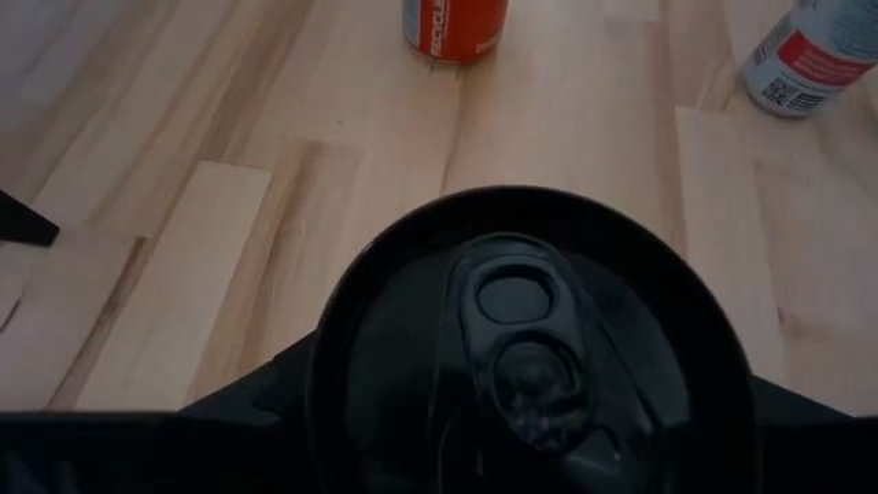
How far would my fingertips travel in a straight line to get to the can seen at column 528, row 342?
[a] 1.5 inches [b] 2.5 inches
a
